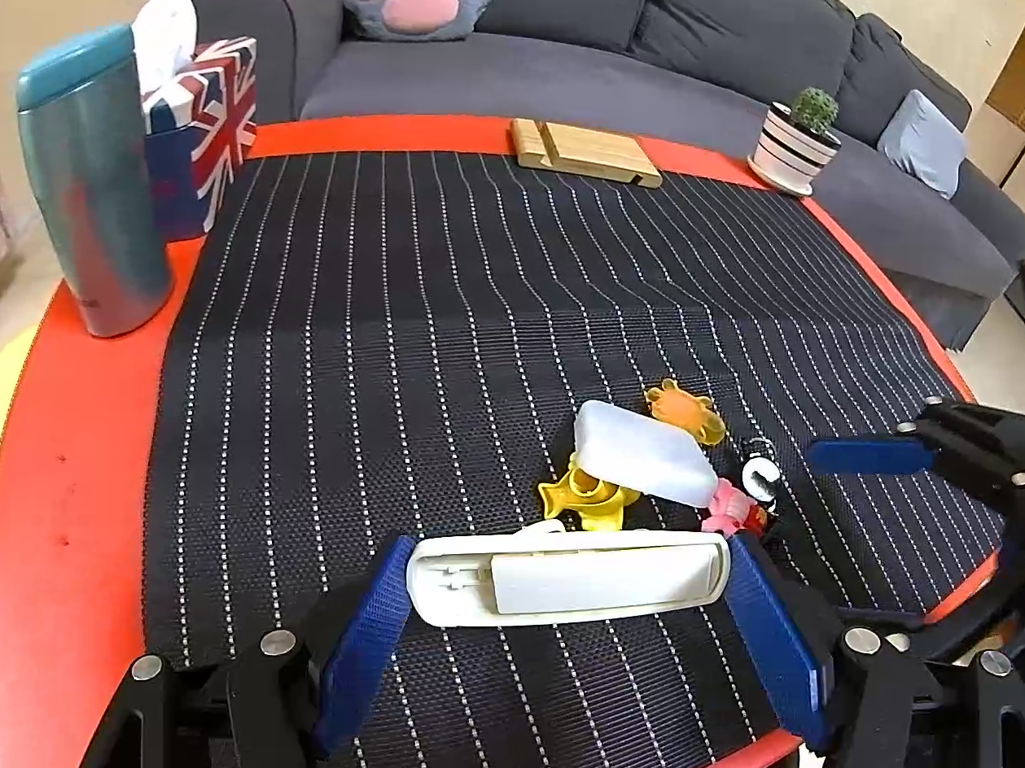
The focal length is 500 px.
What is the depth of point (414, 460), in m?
0.198
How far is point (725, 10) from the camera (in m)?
0.852
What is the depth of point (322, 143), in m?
0.332
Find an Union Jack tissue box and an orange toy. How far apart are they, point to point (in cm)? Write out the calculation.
Union Jack tissue box: pixel (200, 115), depth: about 19.0 cm
Orange toy: pixel (676, 404), depth: about 23.8 cm
Difference across the image: about 31.4 cm
Depth difference = 23.8 - 19.0 = 4.8 cm
Distance = sqrt(difference across the image^2 + depth difference^2) = sqrt(31.4^2 + 4.8^2) = 31.8 cm
